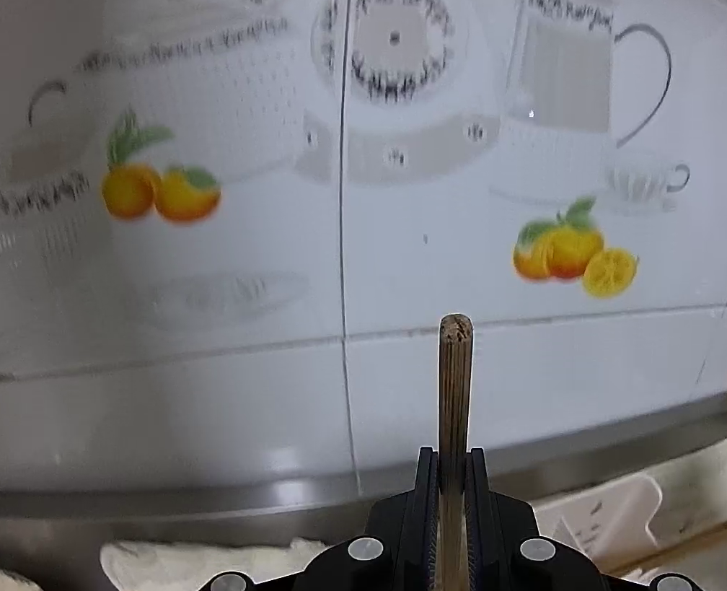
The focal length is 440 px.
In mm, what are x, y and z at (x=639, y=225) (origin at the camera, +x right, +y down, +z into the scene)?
(178, -52, 250)

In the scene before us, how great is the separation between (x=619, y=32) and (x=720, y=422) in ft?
1.278

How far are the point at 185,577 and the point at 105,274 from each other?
0.698 feet

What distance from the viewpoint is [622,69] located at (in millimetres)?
203

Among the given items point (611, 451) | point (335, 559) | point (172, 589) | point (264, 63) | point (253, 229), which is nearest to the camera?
point (335, 559)

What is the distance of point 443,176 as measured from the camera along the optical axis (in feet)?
0.732

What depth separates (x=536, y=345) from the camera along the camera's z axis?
0.920 ft

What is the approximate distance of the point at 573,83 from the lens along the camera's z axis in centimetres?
20.6

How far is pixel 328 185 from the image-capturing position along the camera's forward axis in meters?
0.218

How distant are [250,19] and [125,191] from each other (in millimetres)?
101

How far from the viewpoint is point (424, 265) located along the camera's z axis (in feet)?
0.802

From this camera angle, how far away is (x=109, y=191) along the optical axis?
0.198 metres

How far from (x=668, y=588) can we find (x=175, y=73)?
249mm

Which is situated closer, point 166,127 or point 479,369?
point 166,127

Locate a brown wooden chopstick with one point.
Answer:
[454,403]

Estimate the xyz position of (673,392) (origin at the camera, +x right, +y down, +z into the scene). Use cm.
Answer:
(28.5, 8.6, 33.2)

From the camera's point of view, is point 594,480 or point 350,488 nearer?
point 350,488

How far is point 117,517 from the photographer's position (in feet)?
0.845
